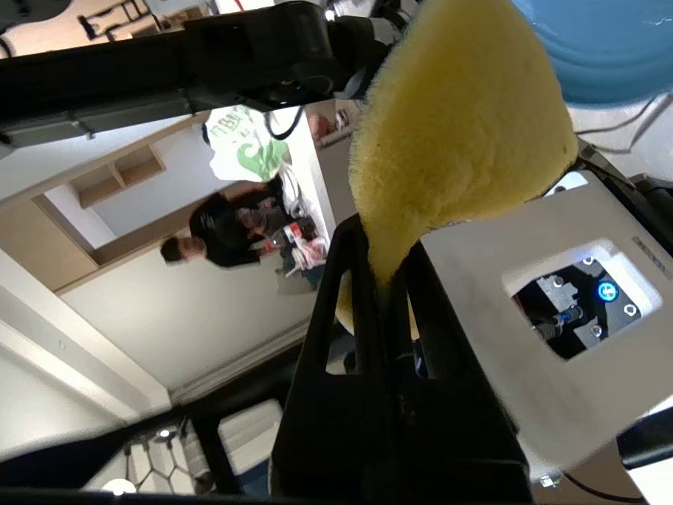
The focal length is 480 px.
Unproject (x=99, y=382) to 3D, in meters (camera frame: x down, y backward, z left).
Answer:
(1.066, -3.843, 1.935)

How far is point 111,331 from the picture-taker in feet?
13.142

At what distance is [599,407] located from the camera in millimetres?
252

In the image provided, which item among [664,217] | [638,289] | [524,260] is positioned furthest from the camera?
[664,217]

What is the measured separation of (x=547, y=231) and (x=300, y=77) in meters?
0.254

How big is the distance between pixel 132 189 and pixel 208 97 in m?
3.941

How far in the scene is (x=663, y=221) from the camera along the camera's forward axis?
0.414m

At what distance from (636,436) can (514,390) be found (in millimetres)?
266

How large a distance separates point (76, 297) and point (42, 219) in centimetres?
78.9

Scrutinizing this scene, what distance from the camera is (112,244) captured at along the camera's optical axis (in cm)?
368.4

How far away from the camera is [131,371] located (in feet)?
14.139

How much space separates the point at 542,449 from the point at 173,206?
4252mm

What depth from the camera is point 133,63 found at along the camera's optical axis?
389 mm

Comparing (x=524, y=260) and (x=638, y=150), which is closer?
(x=524, y=260)

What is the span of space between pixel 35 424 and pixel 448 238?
3.495 metres

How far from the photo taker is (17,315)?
10.562ft

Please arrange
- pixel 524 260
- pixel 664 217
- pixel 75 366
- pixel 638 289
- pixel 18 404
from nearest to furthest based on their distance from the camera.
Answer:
1. pixel 524 260
2. pixel 638 289
3. pixel 664 217
4. pixel 18 404
5. pixel 75 366

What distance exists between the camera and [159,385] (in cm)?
472.4

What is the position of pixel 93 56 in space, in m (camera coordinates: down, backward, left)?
(-0.158, -0.380, 0.196)

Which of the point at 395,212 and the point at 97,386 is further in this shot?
the point at 97,386

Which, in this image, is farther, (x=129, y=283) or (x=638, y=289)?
(x=129, y=283)

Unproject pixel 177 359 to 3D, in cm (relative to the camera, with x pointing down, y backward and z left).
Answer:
(103.1, -456.0, 152.9)

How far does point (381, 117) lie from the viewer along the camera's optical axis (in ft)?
0.350
